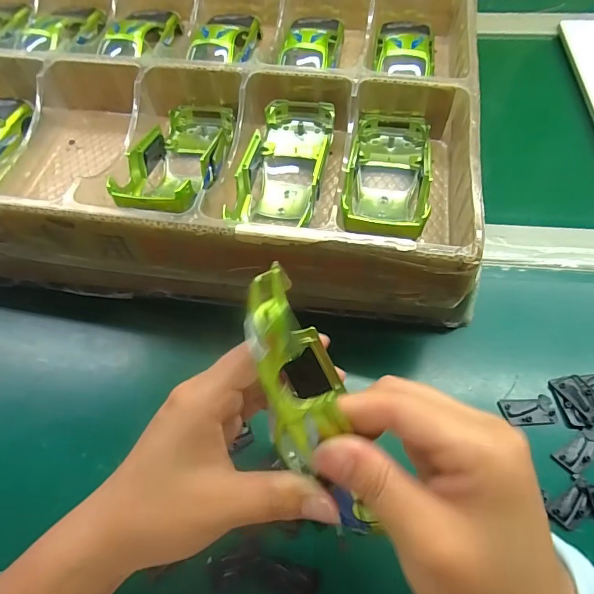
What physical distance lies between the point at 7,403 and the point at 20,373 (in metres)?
0.022

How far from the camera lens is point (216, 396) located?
0.592ft

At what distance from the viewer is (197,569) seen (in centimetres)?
24.6

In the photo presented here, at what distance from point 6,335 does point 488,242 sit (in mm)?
392

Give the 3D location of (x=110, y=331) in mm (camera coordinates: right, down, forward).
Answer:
(-147, 28, 332)

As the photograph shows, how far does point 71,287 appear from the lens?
1.094 ft

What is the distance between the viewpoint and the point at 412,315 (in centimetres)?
31.1

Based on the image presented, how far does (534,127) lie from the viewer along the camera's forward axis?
420 mm

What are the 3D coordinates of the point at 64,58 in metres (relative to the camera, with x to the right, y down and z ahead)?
(-0.180, -0.185, 0.328)

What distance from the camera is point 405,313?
31.0cm

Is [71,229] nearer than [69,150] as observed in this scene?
Yes

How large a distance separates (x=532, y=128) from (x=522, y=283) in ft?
0.622

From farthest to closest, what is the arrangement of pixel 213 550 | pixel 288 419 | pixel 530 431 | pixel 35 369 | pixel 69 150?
pixel 69 150 > pixel 35 369 > pixel 530 431 > pixel 213 550 > pixel 288 419

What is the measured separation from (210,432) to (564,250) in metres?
0.318

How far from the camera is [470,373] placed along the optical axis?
29.9cm

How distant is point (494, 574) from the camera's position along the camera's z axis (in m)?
0.133

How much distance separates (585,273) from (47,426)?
1.361 feet

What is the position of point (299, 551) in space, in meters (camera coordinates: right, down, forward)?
(0.002, 0.149, 0.247)

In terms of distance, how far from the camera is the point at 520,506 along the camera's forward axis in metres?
0.139

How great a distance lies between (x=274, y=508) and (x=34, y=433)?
0.211 m

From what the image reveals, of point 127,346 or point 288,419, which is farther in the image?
point 127,346

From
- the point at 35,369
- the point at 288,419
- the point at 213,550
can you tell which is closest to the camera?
the point at 288,419

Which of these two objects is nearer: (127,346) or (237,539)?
(237,539)
